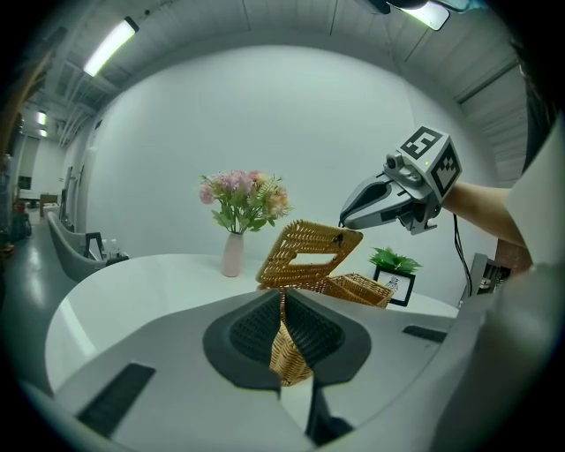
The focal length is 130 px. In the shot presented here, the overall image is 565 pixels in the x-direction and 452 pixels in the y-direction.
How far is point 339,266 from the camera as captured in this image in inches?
22.71

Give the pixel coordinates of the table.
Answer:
(132,283)

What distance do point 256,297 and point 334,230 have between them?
132 millimetres

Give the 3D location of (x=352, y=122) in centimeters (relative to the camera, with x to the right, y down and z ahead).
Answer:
(36.2, -53.0, 54.6)

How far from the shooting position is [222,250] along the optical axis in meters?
0.583

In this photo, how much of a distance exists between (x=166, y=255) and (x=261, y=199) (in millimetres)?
377

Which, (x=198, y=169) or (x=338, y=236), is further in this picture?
(x=198, y=169)

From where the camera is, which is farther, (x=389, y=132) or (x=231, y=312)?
(x=389, y=132)

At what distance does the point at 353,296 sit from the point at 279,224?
0.394 meters

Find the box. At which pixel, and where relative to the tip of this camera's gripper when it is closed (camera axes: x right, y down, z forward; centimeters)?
[364, 289], offset (18.6, 10.2, 16.2)

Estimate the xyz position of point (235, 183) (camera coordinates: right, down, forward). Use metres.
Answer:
(-0.114, -0.099, 0.303)

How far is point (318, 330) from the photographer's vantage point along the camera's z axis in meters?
0.064

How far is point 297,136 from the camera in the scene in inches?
22.03

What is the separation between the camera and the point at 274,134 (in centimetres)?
56.4

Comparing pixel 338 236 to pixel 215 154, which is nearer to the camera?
pixel 338 236

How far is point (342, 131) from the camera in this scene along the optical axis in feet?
1.805

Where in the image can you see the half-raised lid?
[309, 251]

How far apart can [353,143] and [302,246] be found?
656 mm

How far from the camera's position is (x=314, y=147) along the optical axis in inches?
21.97

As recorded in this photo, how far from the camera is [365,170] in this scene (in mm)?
554
